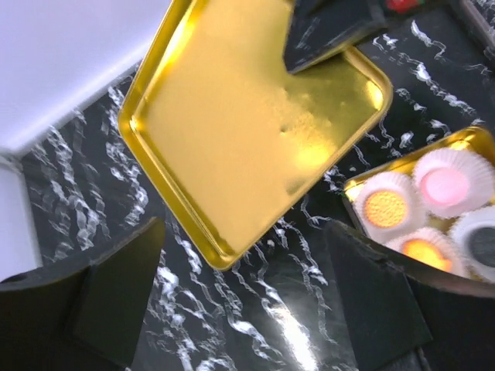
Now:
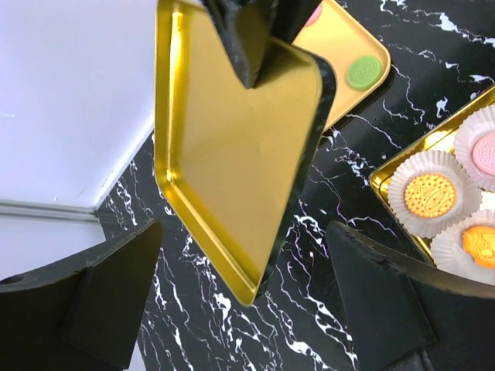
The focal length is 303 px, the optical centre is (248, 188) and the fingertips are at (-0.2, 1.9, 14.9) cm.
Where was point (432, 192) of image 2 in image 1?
[388, 207]
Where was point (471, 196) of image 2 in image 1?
[417, 216]
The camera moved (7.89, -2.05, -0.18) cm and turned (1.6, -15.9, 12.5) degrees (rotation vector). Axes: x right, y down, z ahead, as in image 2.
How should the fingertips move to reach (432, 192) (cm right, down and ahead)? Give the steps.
Same point in image 1: (388, 207)
Lens distortion: small
With the camera's turn undone = (388, 207) rotated by (-1.6, 15.9, -12.5) degrees = (510, 173)
Disparity in x = 510 − 432 = 78 px
Pixels from centre = 510 − 248 = 262 px
Depth = (focal length × move right − pixels from centre × move ahead) / disparity = (303 × 7.89 − 262 × (-0.18)) / 78 = (2390.67 − (-47.16)) / 78 = 2437.83 / 78 = 31.3 cm
Right of the camera ≈ 19.3 cm
Down from the camera ≈ 0.5 cm
Offset = (right, down, depth) − fingertips = (19.3, 0.5, 31.3) − (-0.2, 1.9, 14.9) = (19.5, -1.4, 16.4) cm
Is that point where the fingertips would close? no
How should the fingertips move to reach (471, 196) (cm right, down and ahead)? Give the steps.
Same point in image 1: (417, 216)
Lens distortion: small
With the camera's turn undone = (417, 216) rotated by (-1.6, 15.9, -12.5) degrees = (555, 175)
Disparity in x = 555 − 471 = 84 px
Pixels from centre = 555 − 248 = 307 px
Depth = (focal length × move right − pixels from centre × move ahead) / disparity = (303 × 7.89 − 307 × (-0.18)) / 84 = (2390.67 − (-55.26)) / 84 = 2445.93 / 84 = 29.1 cm
Right of the camera ≈ 21.7 cm
Down from the camera ≈ 0.8 cm
Offset = (right, down, depth) − fingertips = (21.7, 0.8, 29.1) − (-0.2, 1.9, 14.9) = (21.9, -1.1, 14.2) cm
Is that point where the fingertips would close? no
